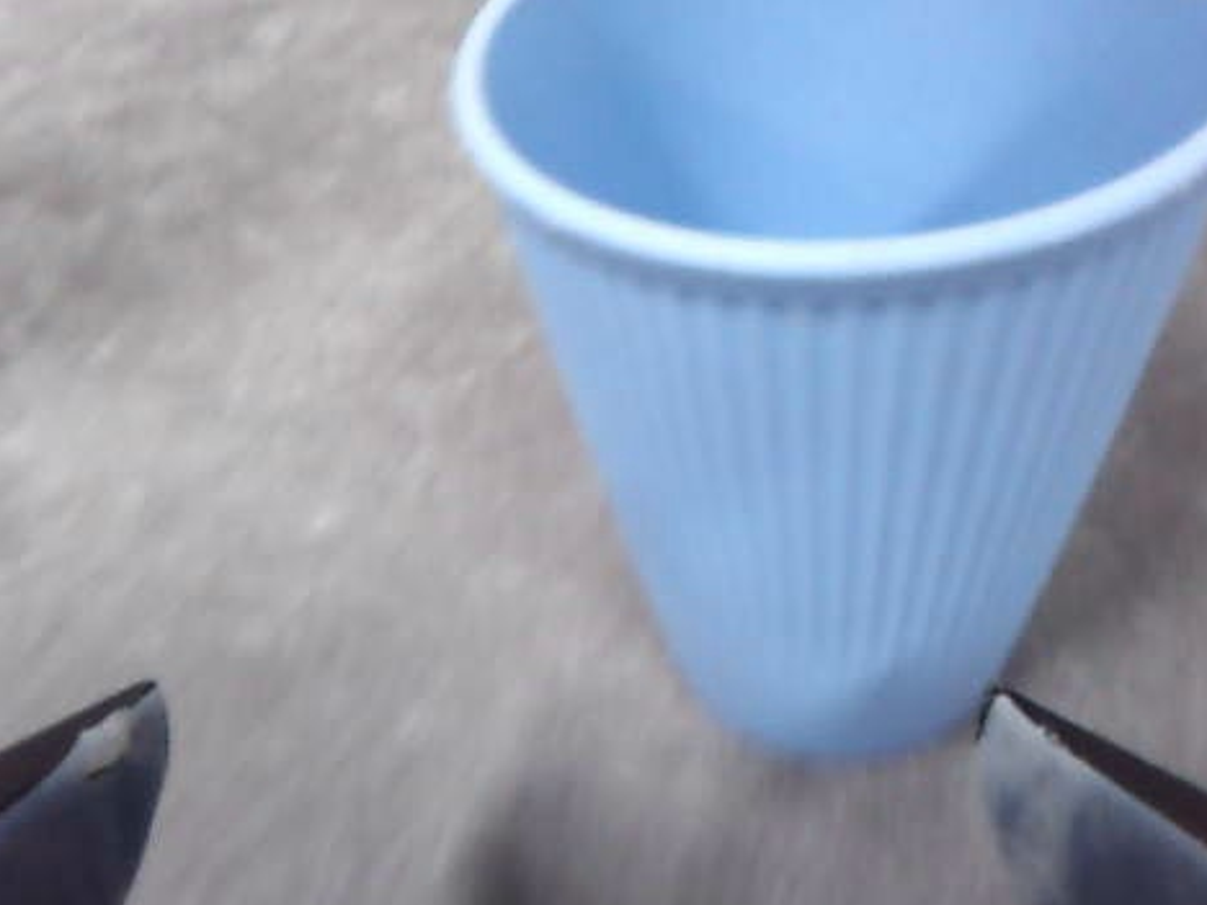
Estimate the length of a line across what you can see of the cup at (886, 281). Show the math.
Real size ≈ 8.2 cm
Edge pixels: (452, 76), (1130, 397)
Size in pixels = √((1130 − 452)² + (397 − 76)²) = 750 px
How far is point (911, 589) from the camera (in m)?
0.141
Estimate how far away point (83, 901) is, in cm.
11.0
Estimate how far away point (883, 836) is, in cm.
17.4
